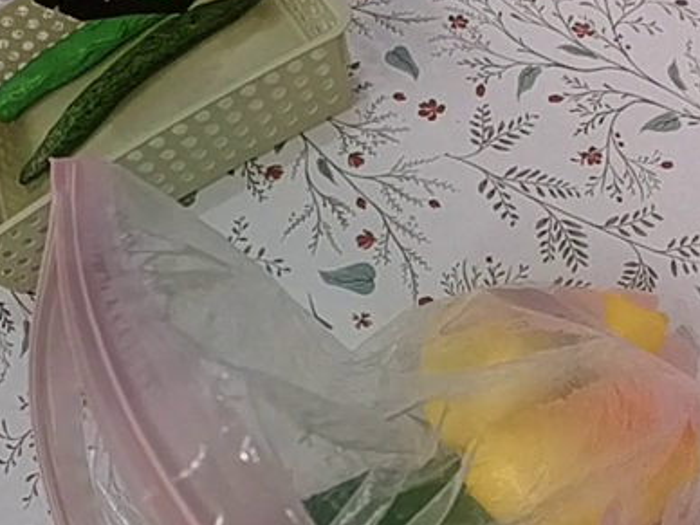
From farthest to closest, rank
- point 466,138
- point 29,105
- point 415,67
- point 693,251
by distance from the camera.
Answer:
point 29,105 → point 415,67 → point 466,138 → point 693,251

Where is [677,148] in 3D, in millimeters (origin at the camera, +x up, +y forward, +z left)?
(76, 359, -213)

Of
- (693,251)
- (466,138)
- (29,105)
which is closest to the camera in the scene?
(693,251)

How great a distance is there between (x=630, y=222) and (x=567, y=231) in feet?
0.14

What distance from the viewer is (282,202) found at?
15.17 inches

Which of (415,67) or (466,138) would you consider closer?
(466,138)

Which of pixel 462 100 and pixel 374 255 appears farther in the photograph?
pixel 462 100

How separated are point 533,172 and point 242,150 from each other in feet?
0.60

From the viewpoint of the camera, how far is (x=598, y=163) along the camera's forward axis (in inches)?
14.29

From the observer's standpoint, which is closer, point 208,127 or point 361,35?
point 208,127

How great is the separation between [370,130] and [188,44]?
161 millimetres

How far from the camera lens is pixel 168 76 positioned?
0.44m

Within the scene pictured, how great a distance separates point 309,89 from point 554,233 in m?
0.17

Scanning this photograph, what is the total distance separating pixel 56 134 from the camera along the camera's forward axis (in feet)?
1.35

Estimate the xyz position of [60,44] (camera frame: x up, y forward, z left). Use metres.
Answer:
(0.181, 0.439, 0.230)

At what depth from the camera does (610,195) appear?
1.164 feet

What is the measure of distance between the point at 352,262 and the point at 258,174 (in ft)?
0.29

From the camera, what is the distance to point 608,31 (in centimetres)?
39.8

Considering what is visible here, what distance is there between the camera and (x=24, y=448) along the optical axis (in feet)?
1.16

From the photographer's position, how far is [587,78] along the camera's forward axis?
386 millimetres

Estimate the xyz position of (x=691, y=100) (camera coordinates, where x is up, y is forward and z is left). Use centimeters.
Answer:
(11.3, 37.0, -23.5)

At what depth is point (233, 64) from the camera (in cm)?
43.1

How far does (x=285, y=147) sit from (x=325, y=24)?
86 mm
